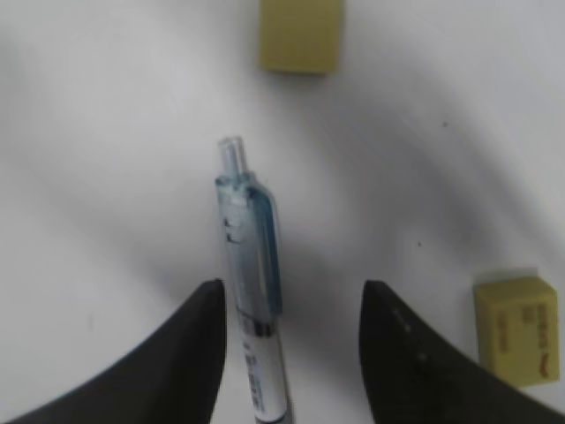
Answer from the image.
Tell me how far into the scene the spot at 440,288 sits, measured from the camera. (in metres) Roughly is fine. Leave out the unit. 0.15
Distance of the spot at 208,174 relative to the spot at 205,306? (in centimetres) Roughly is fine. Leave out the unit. 5
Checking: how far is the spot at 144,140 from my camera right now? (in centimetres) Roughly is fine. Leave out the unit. 14
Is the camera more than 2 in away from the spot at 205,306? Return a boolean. true
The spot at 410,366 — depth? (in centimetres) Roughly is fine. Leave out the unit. 8
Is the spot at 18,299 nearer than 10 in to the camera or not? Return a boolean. true
